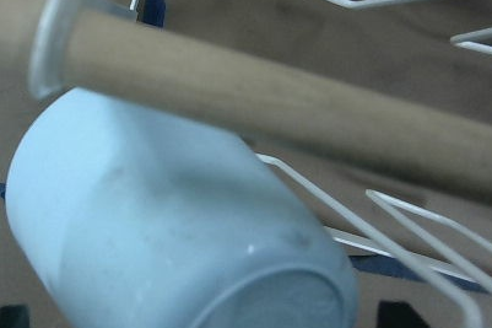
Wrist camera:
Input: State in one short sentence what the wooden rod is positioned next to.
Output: The wooden rod is next to the pale blue cup.
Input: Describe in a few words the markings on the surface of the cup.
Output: Faint dark smudges
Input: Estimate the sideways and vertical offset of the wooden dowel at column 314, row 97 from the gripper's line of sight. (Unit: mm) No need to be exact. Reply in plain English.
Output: Lining up the fingers on the wooden dowel at column 314, row 97 means moving them 13 mm to the right and 67 mm up.
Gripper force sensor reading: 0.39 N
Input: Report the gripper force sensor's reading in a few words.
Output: 0.39 N
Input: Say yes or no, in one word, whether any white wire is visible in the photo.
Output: Yes
